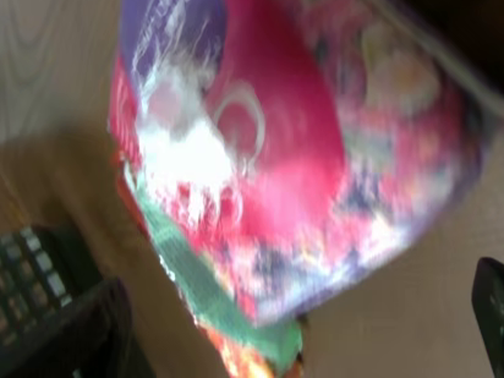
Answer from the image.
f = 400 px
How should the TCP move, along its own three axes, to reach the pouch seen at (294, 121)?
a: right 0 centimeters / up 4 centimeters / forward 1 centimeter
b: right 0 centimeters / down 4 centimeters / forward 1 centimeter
a

